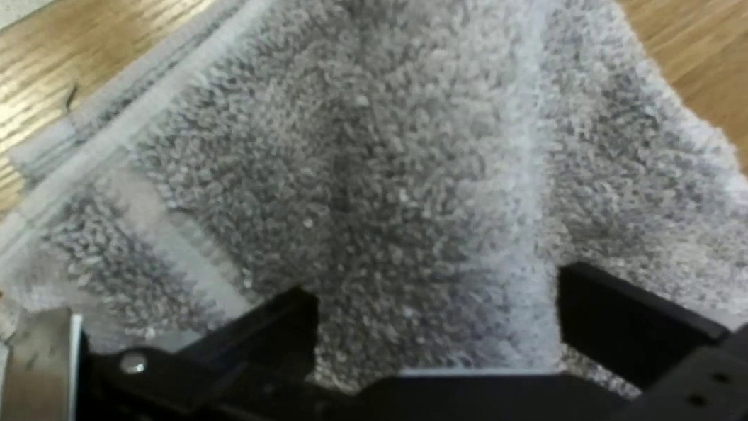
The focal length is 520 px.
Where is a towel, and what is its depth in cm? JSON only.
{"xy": [428, 121], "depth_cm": 11.4}
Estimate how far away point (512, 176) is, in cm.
11.3
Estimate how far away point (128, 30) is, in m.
0.126
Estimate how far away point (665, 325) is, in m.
0.107
